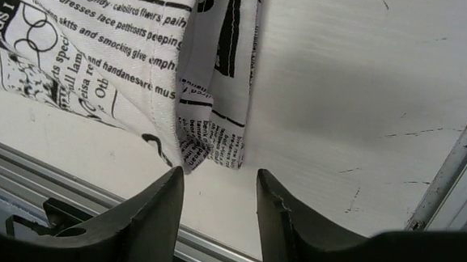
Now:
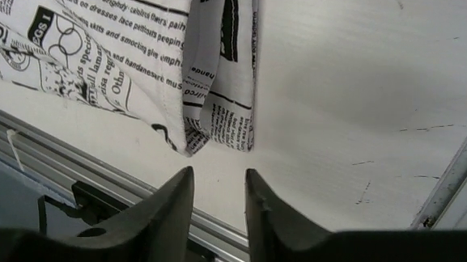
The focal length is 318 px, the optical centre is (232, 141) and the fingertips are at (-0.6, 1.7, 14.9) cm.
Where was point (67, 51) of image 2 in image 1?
[38, 47]
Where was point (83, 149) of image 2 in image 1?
[55, 164]
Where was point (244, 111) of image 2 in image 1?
[236, 129]
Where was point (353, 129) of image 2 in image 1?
[342, 137]
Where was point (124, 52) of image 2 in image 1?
[102, 54]
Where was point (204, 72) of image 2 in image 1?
[195, 85]
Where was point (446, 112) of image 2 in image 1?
[435, 116]
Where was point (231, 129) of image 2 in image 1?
[221, 146]
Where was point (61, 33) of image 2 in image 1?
[30, 25]
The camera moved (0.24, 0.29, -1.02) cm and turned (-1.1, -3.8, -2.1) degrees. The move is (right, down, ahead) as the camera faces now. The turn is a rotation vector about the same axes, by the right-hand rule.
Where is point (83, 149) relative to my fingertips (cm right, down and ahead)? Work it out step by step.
In image 1: (55, 164)
Lens distortion: small
Corrected for the turn = (55, 164) rotated by (1.1, 3.8, 2.1) degrees = (81, 151)
Parallax in x = 81 − 83 = -2 px, too small to triangulate
Estimated depth ≈ 34.0 cm
Right of the camera = (x − centre x) × depth ÷ focal length = (83 − 232) × 34.0 ÷ 318 = -15.9 cm
Down from the camera = (y − centre y) × depth ÷ focal length = (149 − 141) × 34.0 ÷ 318 = 0.9 cm
Offset = (right, down, depth) − fingertips = (-15.9, 0.9, 34.0) − (-0.6, 1.7, 14.9) = (-15.3, -0.8, 19.1) cm
Between the fingers? no
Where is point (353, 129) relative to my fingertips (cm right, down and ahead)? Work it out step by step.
In image 1: (342, 137)
Lens distortion: small, but the shift is too small to rely on once the turn is undone
Estimated depth ≈ 17.7 cm
Right of the camera = (x − centre x) × depth ÷ focal length = (353 − 232) × 17.7 ÷ 318 = 6.7 cm
Down from the camera = (y − centre y) × depth ÷ focal length = (129 − 141) × 17.7 ÷ 318 = -0.7 cm
Offset = (right, down, depth) − fingertips = (6.7, -0.7, 17.7) − (-0.6, 1.7, 14.9) = (7.3, -2.4, 2.8) cm
Between the fingers? no
